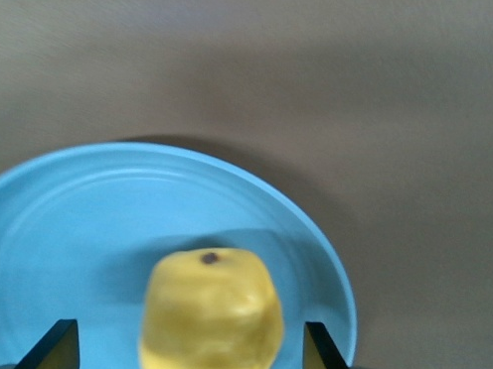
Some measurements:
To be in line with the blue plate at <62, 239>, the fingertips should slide 6.2 centimeters to the left.
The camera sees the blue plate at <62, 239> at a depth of 17.8 centimeters.
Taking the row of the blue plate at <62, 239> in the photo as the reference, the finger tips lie below it.
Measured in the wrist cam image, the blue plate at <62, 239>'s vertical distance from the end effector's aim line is 3.5 centimeters up.
